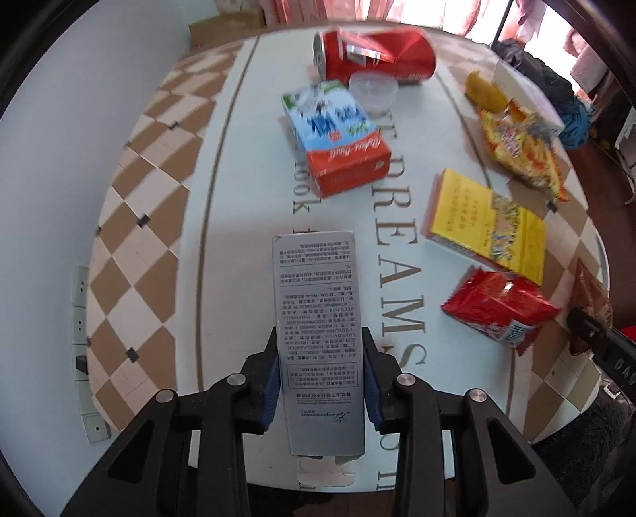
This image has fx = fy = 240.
Operator: Compute the position of the red packet relative to the camera in centimeters. Axis convention: x right, y down, z forward.
Robot: (11.7, 2.6, 12.2)
